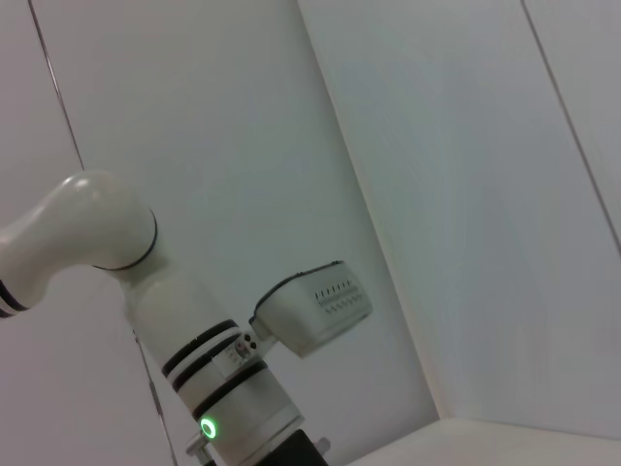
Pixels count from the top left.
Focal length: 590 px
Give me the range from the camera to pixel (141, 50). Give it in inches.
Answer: about 32.4 in
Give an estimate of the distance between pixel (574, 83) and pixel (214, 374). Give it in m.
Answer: about 0.428 m
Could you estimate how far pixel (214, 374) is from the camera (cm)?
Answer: about 38.1 cm
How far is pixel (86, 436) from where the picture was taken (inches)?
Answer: about 28.3 in
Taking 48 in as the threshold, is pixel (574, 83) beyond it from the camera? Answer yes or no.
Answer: no
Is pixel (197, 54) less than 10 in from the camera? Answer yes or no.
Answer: no
